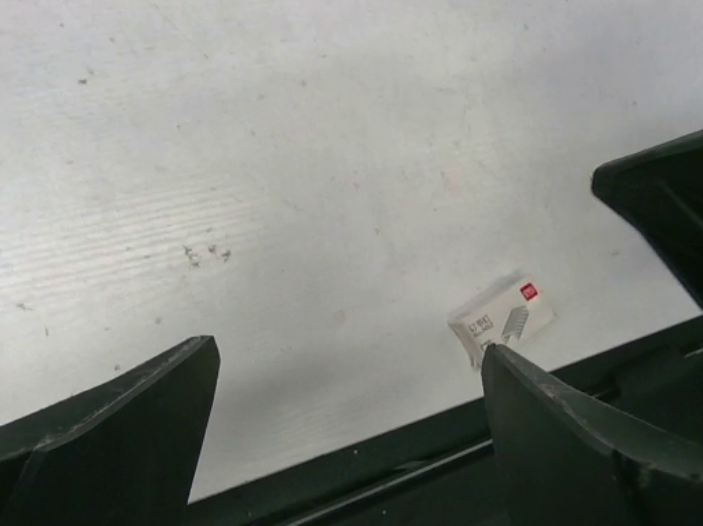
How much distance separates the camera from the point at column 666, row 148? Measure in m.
About 0.174 m
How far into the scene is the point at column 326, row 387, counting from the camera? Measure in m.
About 0.284 m
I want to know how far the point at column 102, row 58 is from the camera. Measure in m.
About 0.274 m
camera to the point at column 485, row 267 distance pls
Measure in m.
About 0.314 m
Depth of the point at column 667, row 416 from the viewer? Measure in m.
About 0.336 m
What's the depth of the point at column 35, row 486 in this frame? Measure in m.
About 0.070 m
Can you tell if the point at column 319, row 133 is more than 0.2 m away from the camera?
Yes
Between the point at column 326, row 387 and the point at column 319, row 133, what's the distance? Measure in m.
About 0.136 m
